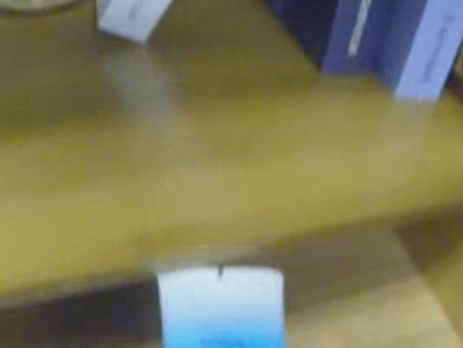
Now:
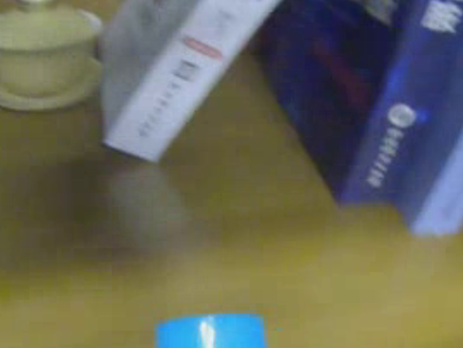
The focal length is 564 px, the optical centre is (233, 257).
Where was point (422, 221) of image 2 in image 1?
[403, 85]
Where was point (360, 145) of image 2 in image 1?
[335, 16]
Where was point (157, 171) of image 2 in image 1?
[147, 51]
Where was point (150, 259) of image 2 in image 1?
[140, 115]
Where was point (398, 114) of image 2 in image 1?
out of view
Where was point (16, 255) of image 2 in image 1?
[11, 116]
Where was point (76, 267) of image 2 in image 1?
[69, 122]
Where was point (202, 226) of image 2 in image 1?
[189, 90]
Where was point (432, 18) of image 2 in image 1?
out of view
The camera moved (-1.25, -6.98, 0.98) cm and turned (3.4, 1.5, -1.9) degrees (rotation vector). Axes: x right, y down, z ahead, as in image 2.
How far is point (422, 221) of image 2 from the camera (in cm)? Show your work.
Same point in image 1: (403, 85)
Lens distortion: too large to triangulate
Depth by eye: about 30.8 cm
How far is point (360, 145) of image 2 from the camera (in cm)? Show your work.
Same point in image 1: (335, 16)
Lens distortion: too large to triangulate
Depth by eye: about 29.0 cm
